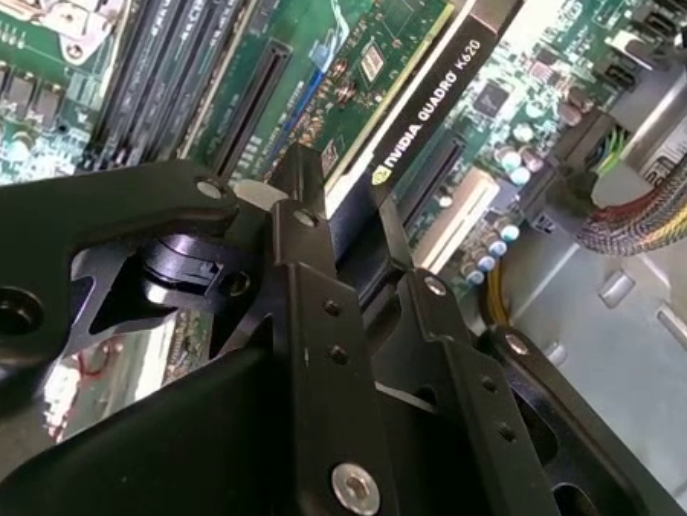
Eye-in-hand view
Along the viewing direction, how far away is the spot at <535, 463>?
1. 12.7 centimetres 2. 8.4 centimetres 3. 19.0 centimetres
2.
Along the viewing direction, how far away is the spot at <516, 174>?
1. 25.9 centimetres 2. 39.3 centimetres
1.
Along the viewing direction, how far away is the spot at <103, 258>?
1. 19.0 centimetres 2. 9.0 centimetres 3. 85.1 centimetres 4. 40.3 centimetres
2.
